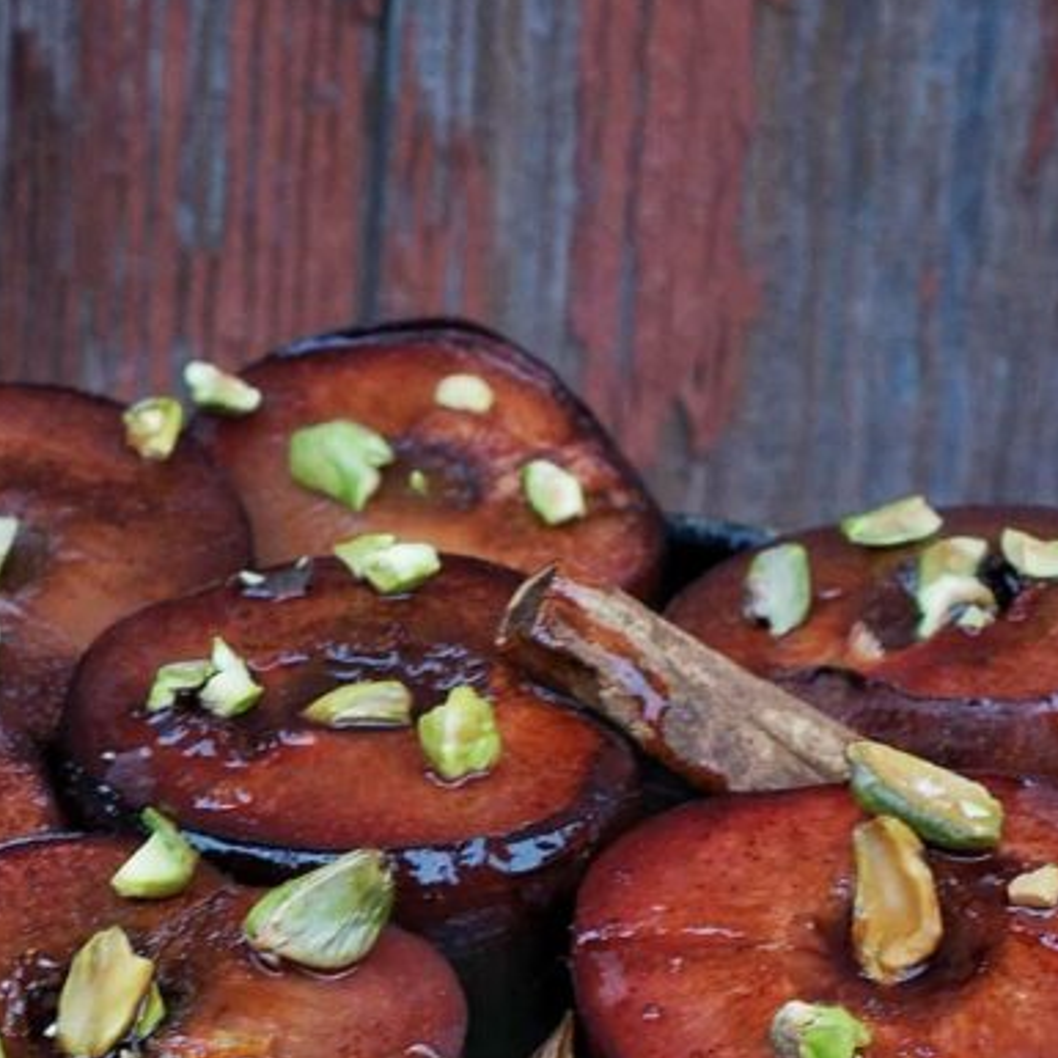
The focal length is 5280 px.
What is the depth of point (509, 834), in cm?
47.2
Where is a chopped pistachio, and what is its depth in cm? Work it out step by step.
Location: (924, 795)
Edges: (850, 759), (998, 834)
Apparent size = sqrt((998 - 850)^2 + (834 - 759)^2) = 166 px
Physical size: about 1.5 cm
Depth = focal length * physical size / apparent size = 5280 * 1.5 / 166 = 47.7 cm
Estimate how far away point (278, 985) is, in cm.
45.8
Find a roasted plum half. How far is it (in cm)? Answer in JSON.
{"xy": [152, 1056], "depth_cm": 45.4}
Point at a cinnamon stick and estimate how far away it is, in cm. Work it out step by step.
Location: (666, 688)
Edges: (509, 603), (845, 779)
Apparent size = sqrt((845 - 509)^2 + (779 - 603)^2) = 379 px
Physical size: about 3.5 cm
Depth = focal length * physical size / apparent size = 5280 * 3.5 / 379 = 48.8 cm
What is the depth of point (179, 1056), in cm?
45.3
